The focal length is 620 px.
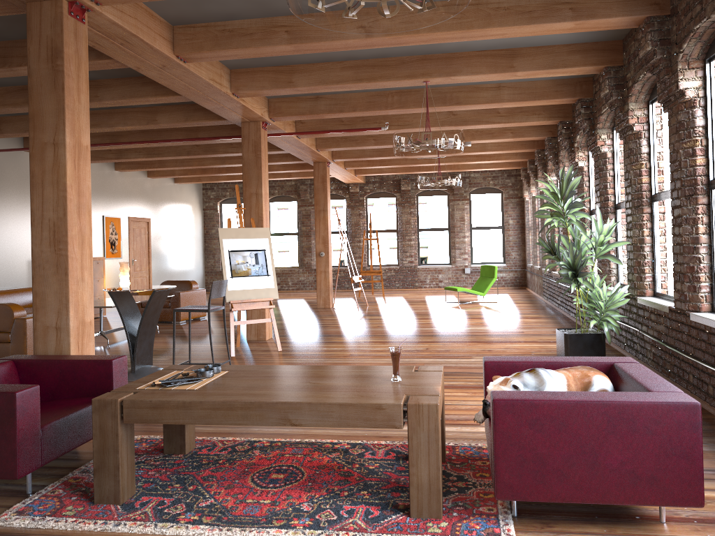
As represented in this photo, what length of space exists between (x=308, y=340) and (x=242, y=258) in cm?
159

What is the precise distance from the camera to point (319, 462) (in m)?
3.64

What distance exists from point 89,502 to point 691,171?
482 cm

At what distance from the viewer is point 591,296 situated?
6518 millimetres

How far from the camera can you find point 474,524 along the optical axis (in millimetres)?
2783

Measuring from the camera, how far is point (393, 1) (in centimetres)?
300

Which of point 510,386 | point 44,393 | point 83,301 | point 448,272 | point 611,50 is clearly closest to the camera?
point 510,386

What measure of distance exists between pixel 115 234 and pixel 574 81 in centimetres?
1016

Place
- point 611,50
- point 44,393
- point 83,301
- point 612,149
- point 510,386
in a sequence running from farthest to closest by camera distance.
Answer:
point 612,149 > point 611,50 > point 83,301 > point 44,393 > point 510,386

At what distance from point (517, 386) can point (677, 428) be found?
755mm

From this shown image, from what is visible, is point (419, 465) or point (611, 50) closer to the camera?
point (419, 465)

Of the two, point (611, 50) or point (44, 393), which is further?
point (611, 50)

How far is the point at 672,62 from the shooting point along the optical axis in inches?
199

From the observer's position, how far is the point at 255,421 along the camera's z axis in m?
2.99

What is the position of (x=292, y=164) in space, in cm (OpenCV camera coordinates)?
(-153, -178, 1465)

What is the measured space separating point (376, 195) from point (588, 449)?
606 inches

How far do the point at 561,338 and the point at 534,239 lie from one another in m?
8.83

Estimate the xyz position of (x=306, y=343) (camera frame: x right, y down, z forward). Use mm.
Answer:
(-693, 1400, 8355)

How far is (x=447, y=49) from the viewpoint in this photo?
264 inches

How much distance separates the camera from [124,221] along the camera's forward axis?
14157mm

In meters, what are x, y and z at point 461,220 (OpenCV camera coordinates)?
(2.93, -0.52, 17.34)

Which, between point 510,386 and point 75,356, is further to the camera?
point 75,356

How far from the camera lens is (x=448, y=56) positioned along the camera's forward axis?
6.81 metres
